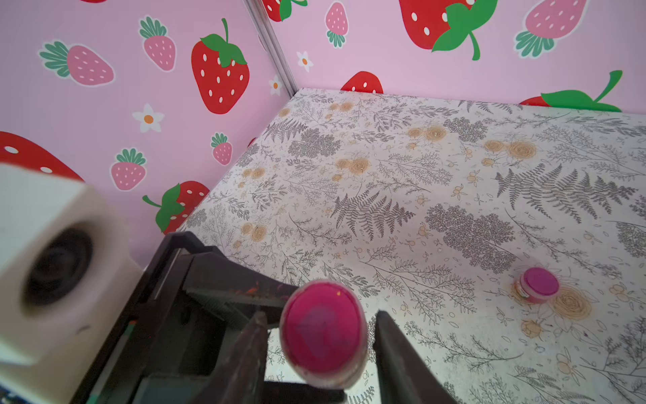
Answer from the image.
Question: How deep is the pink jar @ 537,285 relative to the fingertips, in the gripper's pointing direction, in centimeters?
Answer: 14 cm

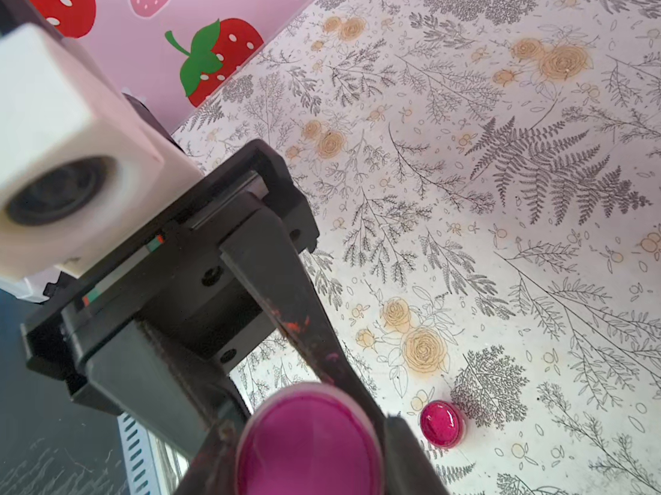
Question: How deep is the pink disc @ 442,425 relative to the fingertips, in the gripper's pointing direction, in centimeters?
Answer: 16 cm

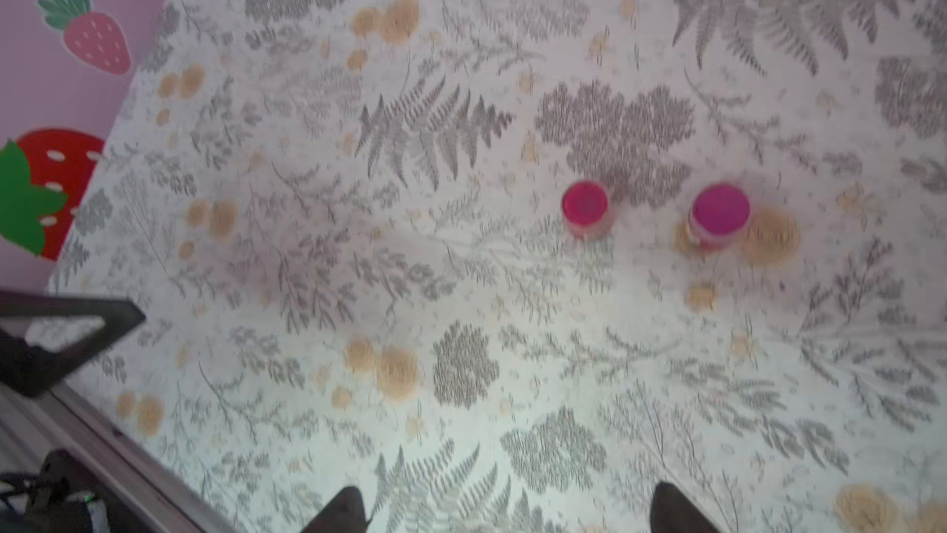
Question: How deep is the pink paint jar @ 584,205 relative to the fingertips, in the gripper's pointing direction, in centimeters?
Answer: 19 cm

